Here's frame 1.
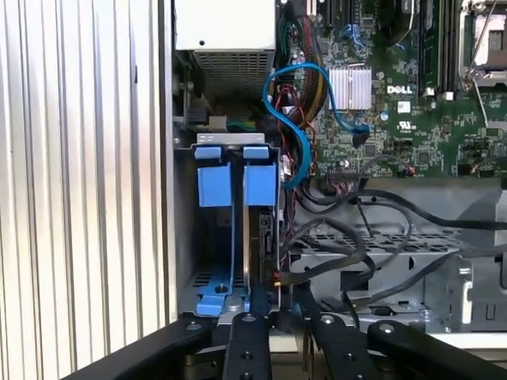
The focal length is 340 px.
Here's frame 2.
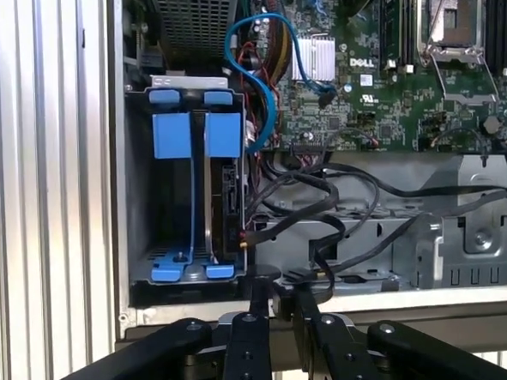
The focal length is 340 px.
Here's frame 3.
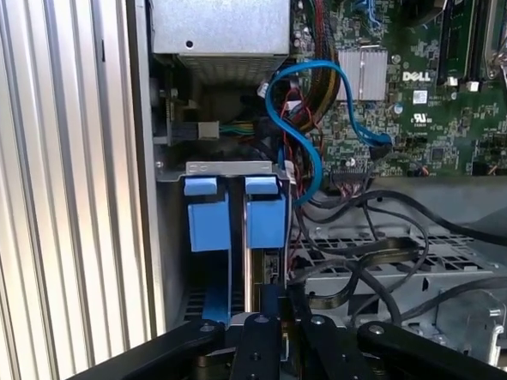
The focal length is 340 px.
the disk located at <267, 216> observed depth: 18.0 centimeters
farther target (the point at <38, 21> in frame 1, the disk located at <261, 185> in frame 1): the point at <38, 21> in frame 1
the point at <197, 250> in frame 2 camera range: 24.2 centimeters
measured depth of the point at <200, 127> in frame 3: 22.0 centimeters
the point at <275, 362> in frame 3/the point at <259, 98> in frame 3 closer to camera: the point at <275, 362> in frame 3
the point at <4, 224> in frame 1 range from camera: 37.3 centimeters
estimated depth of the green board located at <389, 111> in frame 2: 36.3 centimeters
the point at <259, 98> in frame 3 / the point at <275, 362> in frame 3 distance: 23.8 centimeters
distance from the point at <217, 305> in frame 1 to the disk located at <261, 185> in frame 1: 8.5 centimeters
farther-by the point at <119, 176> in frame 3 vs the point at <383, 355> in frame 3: 23.4 centimeters
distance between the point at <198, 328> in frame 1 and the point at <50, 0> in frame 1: 41.5 centimeters
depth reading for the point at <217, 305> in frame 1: 22.4 centimeters
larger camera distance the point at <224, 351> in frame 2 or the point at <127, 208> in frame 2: the point at <127, 208> in frame 2
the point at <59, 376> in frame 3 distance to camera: 35.3 centimeters
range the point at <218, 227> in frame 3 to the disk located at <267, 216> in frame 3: 2.6 centimeters
